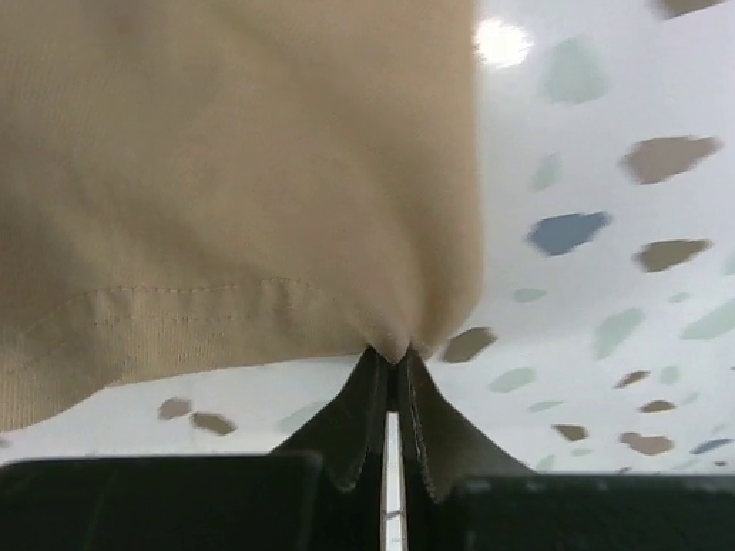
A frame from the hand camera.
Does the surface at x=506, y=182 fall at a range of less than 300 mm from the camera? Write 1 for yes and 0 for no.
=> 1
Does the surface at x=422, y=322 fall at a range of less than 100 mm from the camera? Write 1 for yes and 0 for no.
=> 0
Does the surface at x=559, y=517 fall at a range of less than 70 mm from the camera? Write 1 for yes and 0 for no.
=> 1
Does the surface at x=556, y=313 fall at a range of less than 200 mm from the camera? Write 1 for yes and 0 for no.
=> 1
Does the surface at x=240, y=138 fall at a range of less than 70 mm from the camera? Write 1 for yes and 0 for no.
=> 0
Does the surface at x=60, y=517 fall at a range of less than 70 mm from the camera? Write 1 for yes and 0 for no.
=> 1
